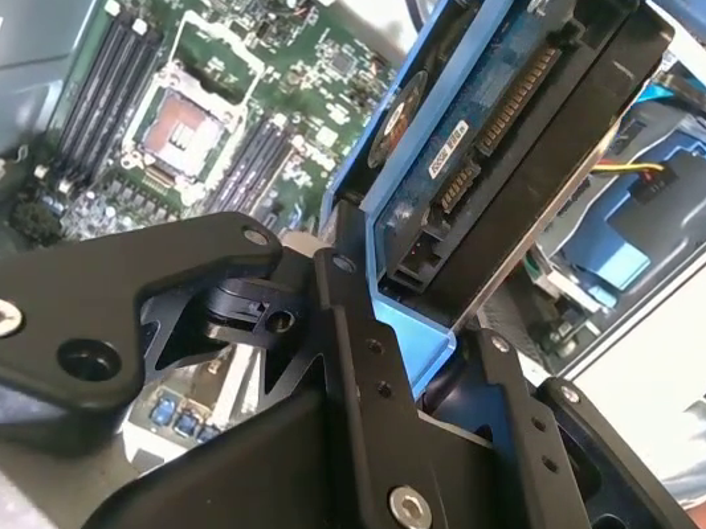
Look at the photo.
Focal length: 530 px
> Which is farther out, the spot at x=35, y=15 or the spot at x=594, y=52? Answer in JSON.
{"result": "spot at x=35, y=15"}
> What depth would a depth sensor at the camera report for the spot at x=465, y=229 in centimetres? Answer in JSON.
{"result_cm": 12.2}
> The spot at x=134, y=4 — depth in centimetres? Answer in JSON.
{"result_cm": 39.0}
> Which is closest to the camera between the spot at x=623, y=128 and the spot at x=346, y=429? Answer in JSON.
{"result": "spot at x=346, y=429"}
